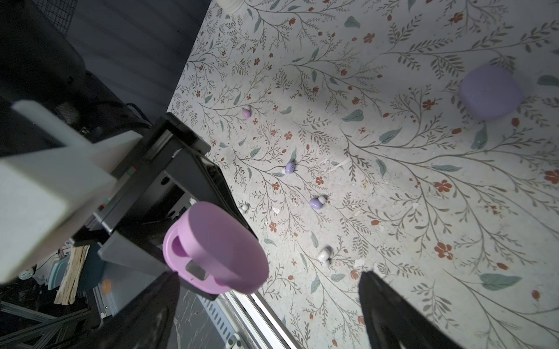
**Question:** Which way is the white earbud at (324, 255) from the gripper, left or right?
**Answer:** right

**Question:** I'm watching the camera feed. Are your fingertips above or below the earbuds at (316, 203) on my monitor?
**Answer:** below

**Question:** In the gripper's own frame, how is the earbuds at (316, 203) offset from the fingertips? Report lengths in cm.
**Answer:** 7.4 cm to the right, 10.3 cm down, 20.9 cm forward

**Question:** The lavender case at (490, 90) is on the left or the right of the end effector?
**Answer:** right

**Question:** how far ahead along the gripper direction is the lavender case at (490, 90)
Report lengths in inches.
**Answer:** approximately 6.8 in

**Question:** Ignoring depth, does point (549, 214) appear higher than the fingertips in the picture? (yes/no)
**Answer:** yes

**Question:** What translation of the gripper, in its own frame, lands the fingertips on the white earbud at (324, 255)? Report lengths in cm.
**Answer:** 8.3 cm to the right, 16.0 cm down, 15.8 cm forward

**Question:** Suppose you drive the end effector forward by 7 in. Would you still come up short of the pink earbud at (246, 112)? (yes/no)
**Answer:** yes

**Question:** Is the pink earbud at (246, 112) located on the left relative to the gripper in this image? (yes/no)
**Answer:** yes

